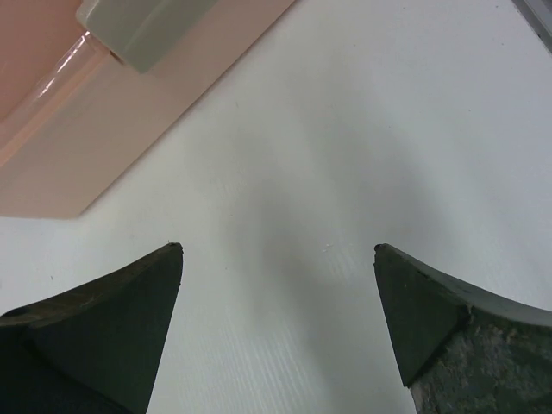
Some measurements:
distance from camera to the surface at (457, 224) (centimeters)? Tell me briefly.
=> 23.2 cm.
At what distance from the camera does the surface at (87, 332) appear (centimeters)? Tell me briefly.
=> The camera is 7.8 cm from the surface at (87, 332).
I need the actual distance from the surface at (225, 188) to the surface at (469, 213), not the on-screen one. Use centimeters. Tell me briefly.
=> Close to 18.5 cm.
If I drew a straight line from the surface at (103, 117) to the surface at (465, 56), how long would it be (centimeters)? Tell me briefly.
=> 27.5 cm
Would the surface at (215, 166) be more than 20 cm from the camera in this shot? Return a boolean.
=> true
